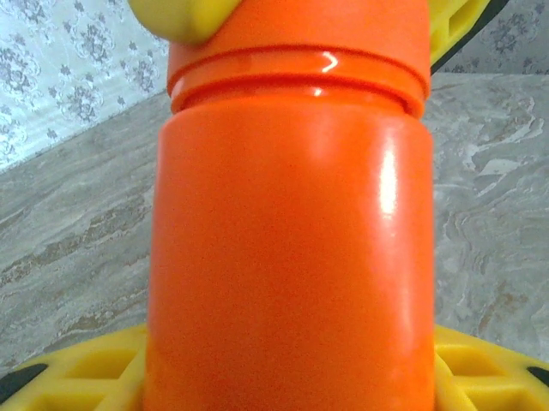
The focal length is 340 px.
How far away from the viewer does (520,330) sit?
16.3 centimetres

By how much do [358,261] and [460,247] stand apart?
7.60 inches

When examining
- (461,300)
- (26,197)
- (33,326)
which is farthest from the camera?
(26,197)

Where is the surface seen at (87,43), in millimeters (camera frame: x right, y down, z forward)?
(-267, -228, 464)

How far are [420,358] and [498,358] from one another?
0.024 meters

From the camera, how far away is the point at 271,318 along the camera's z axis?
4.7cm

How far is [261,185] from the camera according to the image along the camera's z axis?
47mm

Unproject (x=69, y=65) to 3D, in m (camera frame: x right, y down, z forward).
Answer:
(-0.284, -0.191, 0.451)

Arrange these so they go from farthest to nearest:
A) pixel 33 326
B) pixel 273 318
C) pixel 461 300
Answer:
pixel 33 326, pixel 461 300, pixel 273 318

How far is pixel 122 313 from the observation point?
208 mm

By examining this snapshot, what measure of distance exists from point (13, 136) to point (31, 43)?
11.7 cm

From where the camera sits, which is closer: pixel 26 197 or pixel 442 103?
pixel 26 197

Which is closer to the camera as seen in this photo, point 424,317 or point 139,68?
point 424,317

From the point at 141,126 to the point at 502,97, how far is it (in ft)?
1.461

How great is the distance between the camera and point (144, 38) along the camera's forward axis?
0.537 m

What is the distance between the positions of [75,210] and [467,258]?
1.064ft

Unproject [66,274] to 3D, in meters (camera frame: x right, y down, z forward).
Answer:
(-0.156, 0.050, 0.245)

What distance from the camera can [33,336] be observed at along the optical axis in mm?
204

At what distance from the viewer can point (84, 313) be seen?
212 millimetres

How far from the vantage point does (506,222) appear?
221 mm

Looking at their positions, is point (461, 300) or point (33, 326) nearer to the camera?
point (461, 300)

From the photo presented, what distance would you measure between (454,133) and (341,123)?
0.325 metres

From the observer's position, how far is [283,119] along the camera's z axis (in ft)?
0.153
